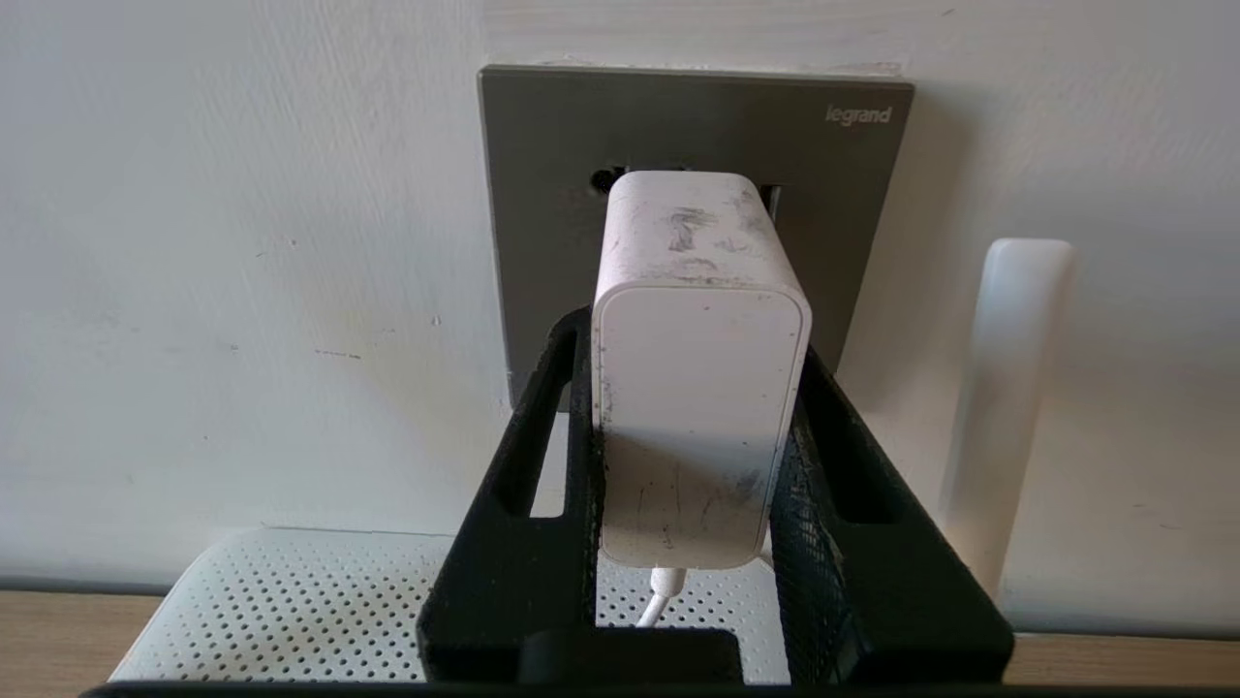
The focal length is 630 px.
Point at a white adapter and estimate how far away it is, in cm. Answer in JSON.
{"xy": [699, 337], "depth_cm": 9.0}
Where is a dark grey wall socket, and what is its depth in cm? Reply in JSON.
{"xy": [583, 124], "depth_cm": 14.0}
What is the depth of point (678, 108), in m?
0.137
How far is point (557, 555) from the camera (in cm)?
7.4
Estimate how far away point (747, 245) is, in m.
0.098
